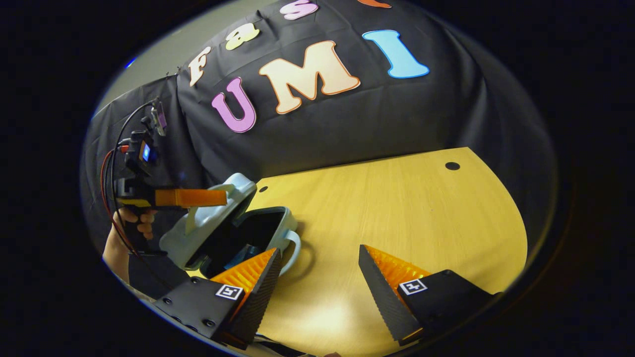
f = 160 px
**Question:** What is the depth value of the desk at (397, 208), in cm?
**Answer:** 40.0 cm

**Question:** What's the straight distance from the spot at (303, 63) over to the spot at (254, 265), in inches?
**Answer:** 30.1 in

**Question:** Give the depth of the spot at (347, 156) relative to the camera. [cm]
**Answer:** 71.2 cm

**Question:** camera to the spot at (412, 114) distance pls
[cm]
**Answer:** 51.0 cm

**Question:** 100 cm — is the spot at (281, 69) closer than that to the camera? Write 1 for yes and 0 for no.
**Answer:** 1

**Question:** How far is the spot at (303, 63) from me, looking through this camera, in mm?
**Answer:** 496 mm

